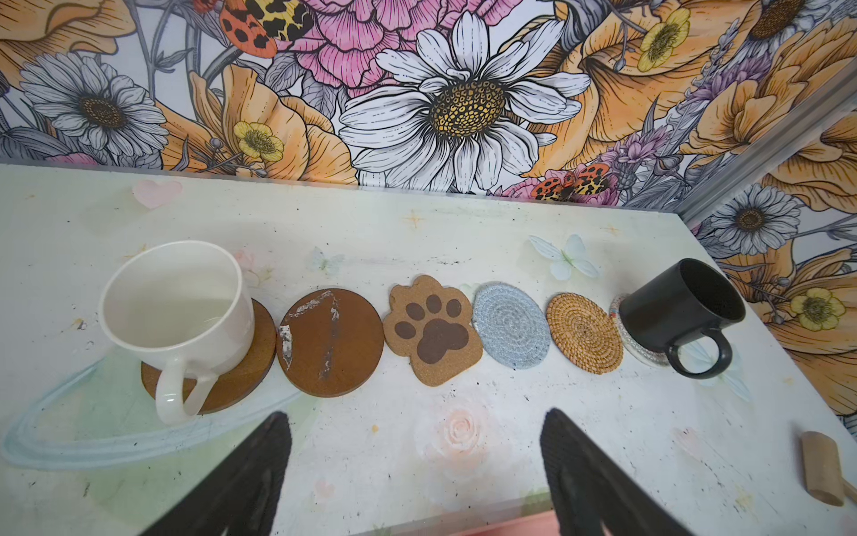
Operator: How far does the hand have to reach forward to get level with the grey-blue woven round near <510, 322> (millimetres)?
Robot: 247 mm
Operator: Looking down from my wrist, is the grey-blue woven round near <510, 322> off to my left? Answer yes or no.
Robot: No
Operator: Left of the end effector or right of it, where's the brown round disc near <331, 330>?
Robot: Left
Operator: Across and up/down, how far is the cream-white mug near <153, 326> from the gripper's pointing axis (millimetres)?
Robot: Left: 204 mm, down: 62 mm
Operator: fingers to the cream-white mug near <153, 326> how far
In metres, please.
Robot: 0.249 m
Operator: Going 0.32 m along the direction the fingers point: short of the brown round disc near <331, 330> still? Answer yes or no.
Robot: No
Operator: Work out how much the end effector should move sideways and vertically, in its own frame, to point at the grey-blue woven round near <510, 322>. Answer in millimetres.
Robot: Right: 122 mm, down: 153 mm
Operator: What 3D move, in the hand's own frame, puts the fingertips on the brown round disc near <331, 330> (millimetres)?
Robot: Left: 89 mm, down: 121 mm, forward: 196 mm
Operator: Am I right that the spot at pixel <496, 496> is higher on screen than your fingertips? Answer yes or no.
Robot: No
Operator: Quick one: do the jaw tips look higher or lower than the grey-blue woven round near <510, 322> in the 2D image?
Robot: Lower
